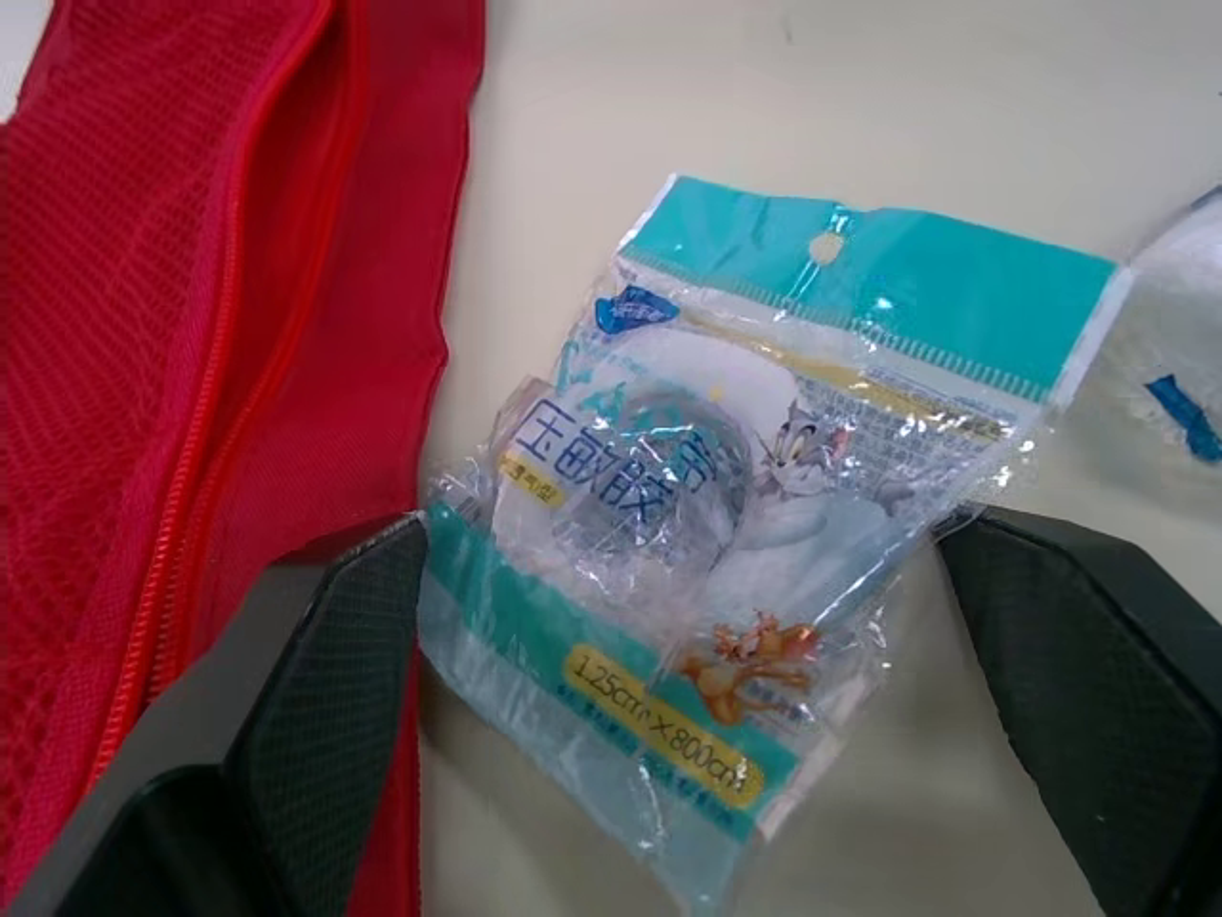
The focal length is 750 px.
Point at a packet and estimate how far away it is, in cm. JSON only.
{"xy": [791, 377], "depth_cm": 9.9}
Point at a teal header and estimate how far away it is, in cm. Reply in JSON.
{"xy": [986, 304], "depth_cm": 9.3}
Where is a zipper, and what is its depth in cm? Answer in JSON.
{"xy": [149, 610], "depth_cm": 9.0}
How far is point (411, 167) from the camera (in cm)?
14.7
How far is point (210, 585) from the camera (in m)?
0.096
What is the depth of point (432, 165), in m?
0.149
